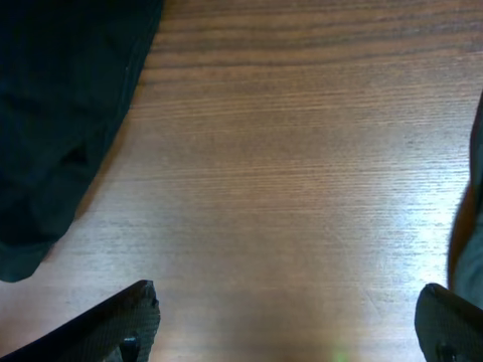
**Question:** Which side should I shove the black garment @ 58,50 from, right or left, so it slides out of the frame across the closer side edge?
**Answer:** right

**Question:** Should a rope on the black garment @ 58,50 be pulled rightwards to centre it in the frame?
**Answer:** yes

